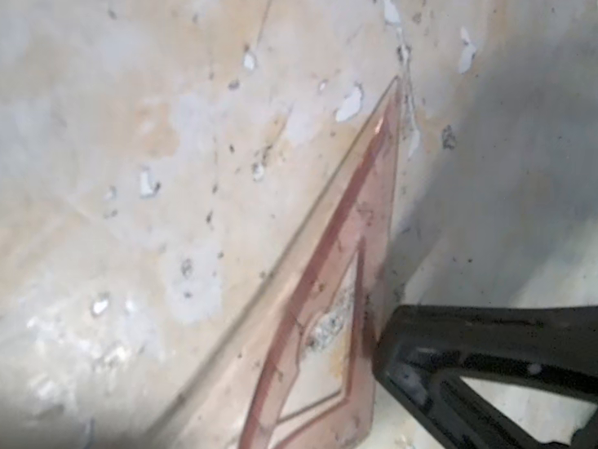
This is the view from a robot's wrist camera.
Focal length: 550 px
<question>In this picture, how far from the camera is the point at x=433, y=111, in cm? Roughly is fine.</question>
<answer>15</answer>
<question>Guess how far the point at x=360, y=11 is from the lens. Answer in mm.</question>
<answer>122</answer>
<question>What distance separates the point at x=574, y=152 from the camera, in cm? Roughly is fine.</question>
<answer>27</answer>
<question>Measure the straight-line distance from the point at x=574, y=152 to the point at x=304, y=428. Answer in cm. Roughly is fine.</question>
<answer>20</answer>
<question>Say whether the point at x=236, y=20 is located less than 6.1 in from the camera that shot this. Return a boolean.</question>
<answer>true</answer>
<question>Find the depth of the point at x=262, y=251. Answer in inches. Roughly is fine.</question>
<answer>4</answer>
